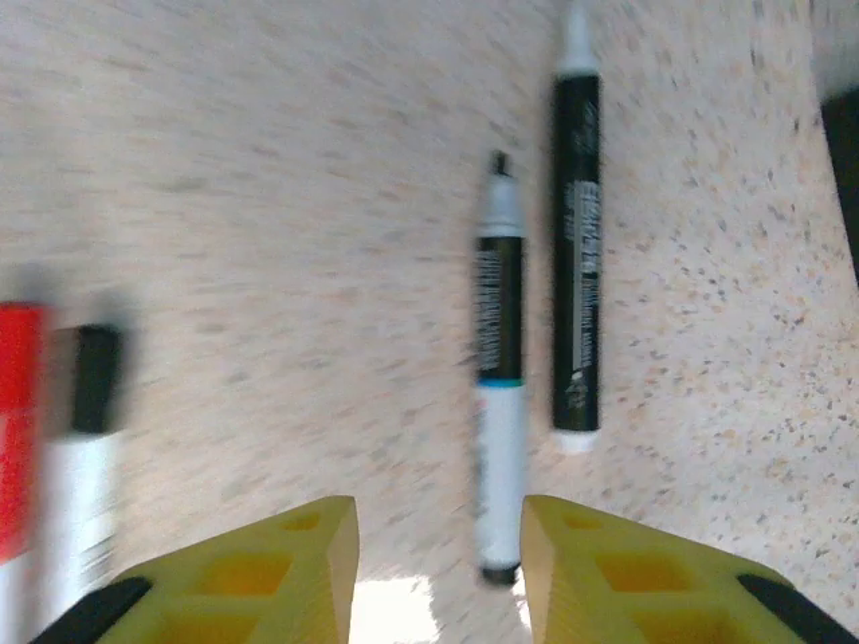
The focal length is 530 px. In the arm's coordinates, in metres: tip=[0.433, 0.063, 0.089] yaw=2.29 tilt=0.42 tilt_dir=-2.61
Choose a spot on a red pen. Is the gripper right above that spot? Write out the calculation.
Red pen: at (22, 321)
Going straight down, the gripper lands at: (417, 424)
Offset right in the picture ≈ -0.112 m
Offset up in the picture ≈ 0.034 m
Picture right, in the arm's axes = (cos(yaw), sin(yaw)) = (cos(2.29), sin(2.29)) = (-0.659, 0.752)
Picture up, in the arm's axes = (-sin(yaw), cos(yaw)) = (-0.752, -0.659)
Move = offset right * picture right + offset up * picture up = -0.112 * (-0.659, 0.752) + 0.034 * (-0.752, -0.659) = (0.048, -0.107) m
Target = tip + move = (0.433, 0.063) + (0.048, -0.107) = (0.481, -0.044) m
Distance to move = sqrt(0.048^2 + (-0.107)^2) = 0.117 m
Lined up (within 0.02 m)? 0.117 >= 0.02, so no
